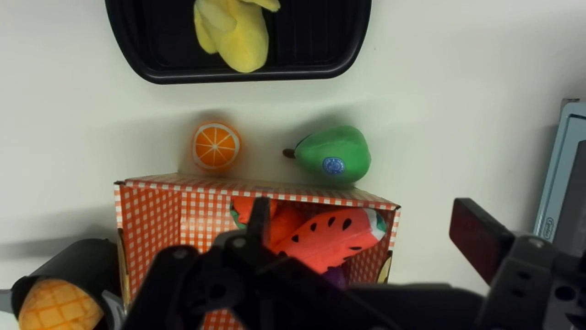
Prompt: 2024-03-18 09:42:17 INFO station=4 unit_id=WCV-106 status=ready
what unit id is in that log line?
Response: WCV-106

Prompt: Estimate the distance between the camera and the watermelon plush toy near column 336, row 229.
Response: Around 0.310 m.

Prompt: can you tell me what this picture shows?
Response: a robot gripper hovers over a white surface with plush fruit toys, some in a checkered box, one in a black tray and others lying around.

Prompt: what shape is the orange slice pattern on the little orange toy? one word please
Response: round

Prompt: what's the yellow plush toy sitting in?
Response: a black tray

